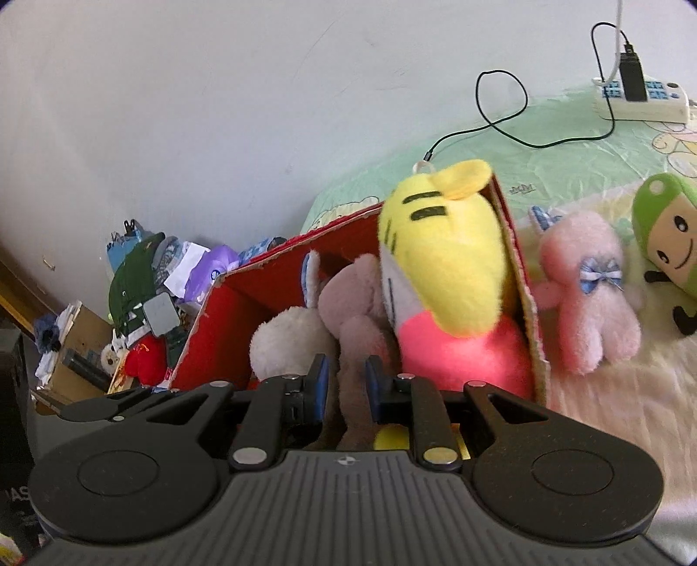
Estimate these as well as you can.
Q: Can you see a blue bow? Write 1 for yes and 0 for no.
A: 1
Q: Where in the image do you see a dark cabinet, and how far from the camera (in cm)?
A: I can't answer that: there isn't a dark cabinet in the photo.
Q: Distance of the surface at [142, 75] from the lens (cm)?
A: 49.8 centimeters.
